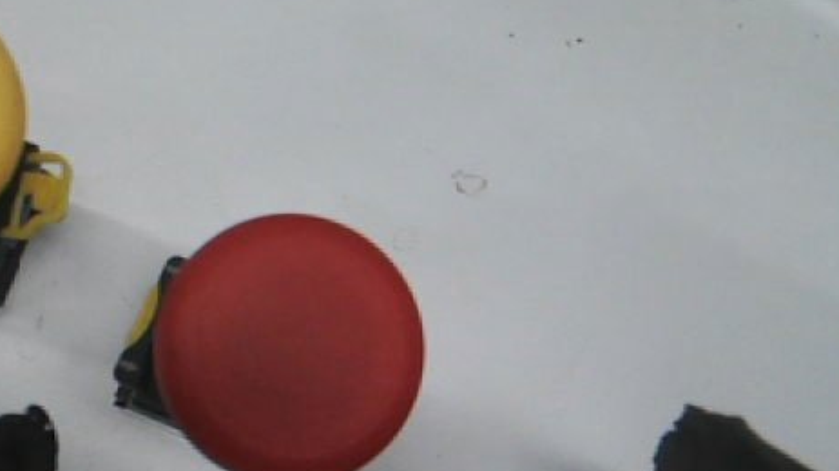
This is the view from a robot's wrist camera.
Edge to edge, how wide is the red button?
1: 3.8 cm
2: 2.7 cm
-> 1
Camera distance of the red button?
1: 8.4 cm
2: 12.3 cm
-> 2
